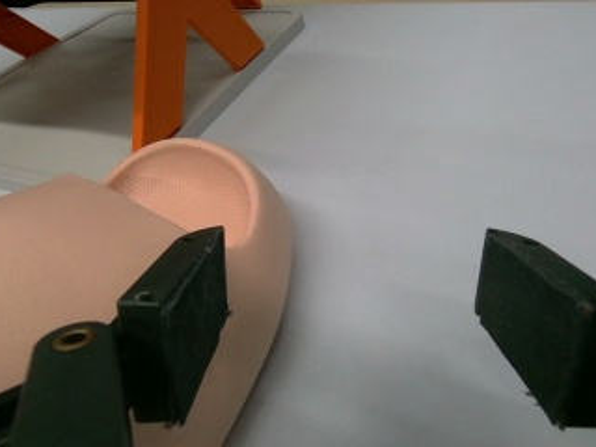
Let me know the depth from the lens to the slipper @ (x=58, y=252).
Close to 107 millimeters.
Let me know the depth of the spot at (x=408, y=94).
Close to 255 millimeters.
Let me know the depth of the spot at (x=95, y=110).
Close to 290 millimeters.
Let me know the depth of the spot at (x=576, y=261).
Close to 152 millimeters.
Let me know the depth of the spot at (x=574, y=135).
Close to 201 millimeters.
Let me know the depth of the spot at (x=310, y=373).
Close to 141 millimeters.
